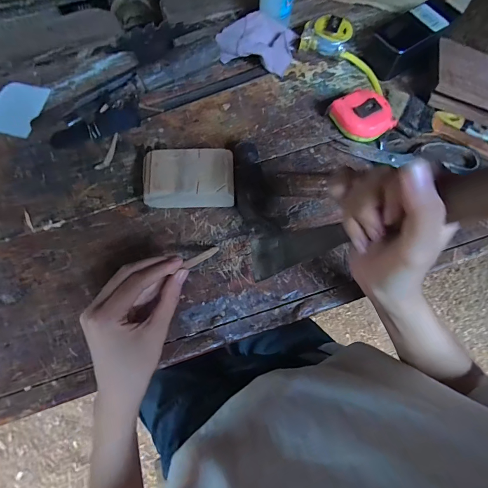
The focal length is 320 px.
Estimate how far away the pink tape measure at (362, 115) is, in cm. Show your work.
Edge pixels: (339, 130), (386, 99)
Real span ≈ 7.4 cm
Span in the image = √((386 - 339)² + (130 - 99)²) = 56 px
Distance = focal length · real span / span in the image = 320 · 7.4 / 56 = 42.3 cm
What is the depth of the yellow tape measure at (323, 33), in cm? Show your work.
Edge pixels: (301, 35), (352, 35)
Real span ≈ 7.5 cm
Span in the image = 352 - 301 = 51 px
Distance = focal length · real span / span in the image = 320 · 7.5 / 51 = 47.1 cm
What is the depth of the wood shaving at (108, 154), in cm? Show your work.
Edge pixels: (118, 134), (96, 170)
Real span ≈ 5.4 cm
Span in the image = √((118 - 96)² + (170 - 134)²) = 42 px
Distance = focal length · real span / span in the image = 320 · 5.4 / 42 = 41.1 cm
